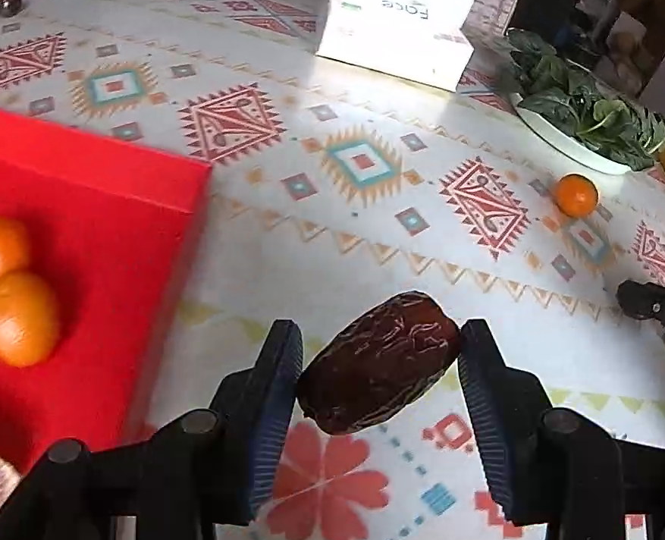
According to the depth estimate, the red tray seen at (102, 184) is 8.7 in from the camera.
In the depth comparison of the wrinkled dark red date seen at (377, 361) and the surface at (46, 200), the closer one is the wrinkled dark red date seen at (377, 361).
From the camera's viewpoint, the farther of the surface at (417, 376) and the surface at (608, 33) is the surface at (608, 33).
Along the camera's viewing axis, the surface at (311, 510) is 6.3 in out.
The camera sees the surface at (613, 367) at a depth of 9.6 in.
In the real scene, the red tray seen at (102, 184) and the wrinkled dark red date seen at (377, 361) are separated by 7.2 in, point to point.
